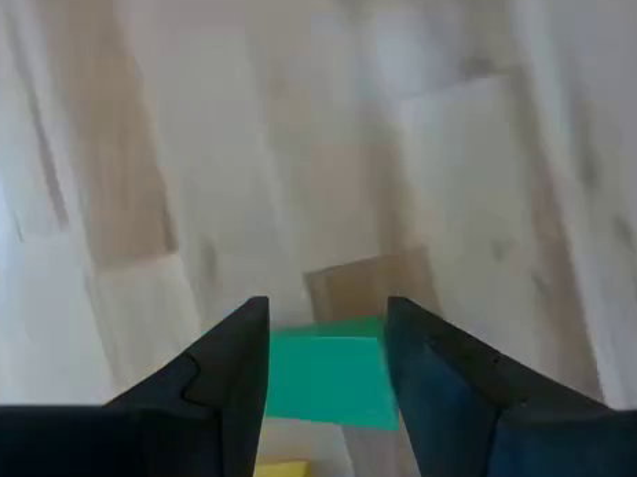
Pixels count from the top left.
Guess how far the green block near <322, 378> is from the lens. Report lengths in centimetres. 14.3 cm
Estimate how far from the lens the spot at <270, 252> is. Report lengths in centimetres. 15.9 cm
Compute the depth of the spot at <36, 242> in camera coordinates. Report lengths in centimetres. 17.2 cm
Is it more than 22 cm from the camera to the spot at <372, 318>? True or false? false
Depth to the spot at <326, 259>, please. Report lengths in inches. 6.2 in
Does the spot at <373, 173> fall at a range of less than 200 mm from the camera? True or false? true
